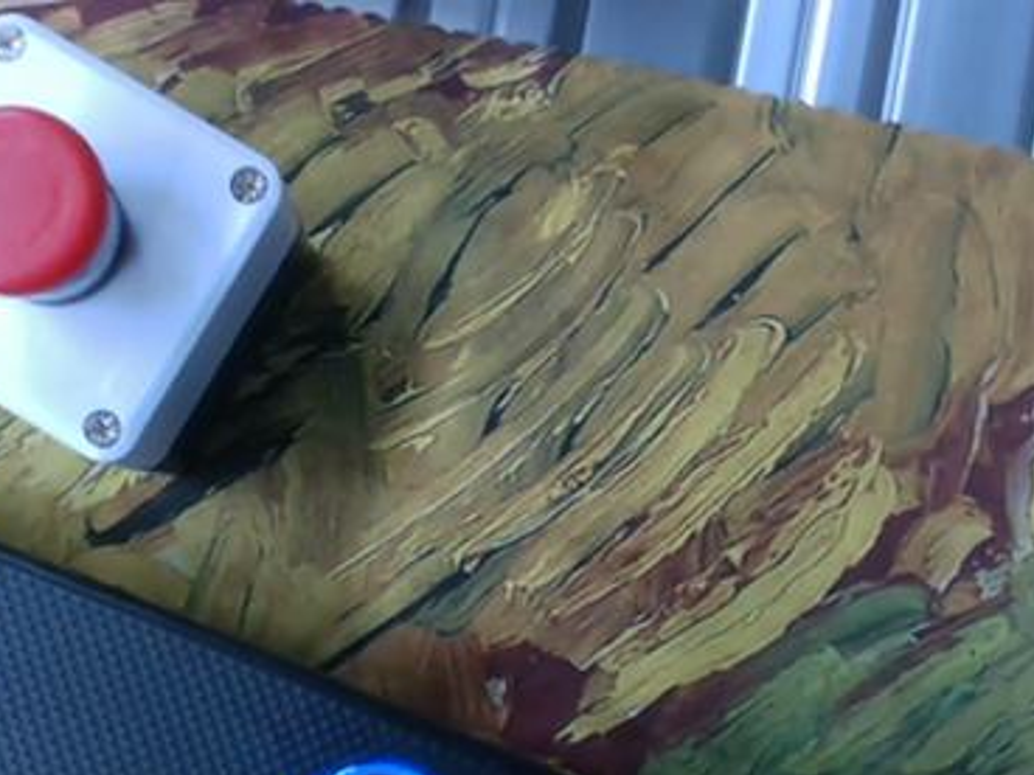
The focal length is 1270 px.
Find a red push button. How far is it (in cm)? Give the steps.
Position in the image: (15, 200)
Opposite edges: (15, 108), (15, 293)
Size in the image = 293 − 108 = 185 px
Physical size ≈ 3.3 cm
Distance from the camera = focal length × physical size ÷ size in the image = 1270 × 3.3 ÷ 185 = 22.7 cm
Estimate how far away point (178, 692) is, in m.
0.268
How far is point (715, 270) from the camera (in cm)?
31.7
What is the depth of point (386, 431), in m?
0.320
